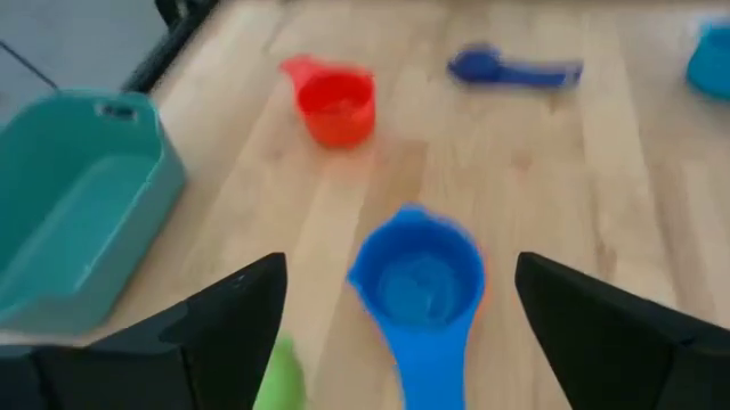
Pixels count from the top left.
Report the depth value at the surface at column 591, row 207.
29.8 cm

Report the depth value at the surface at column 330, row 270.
29.5 cm

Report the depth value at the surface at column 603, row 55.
39.3 cm

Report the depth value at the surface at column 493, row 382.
23.8 cm

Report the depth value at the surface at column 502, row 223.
29.9 cm

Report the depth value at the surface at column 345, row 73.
35.4 cm

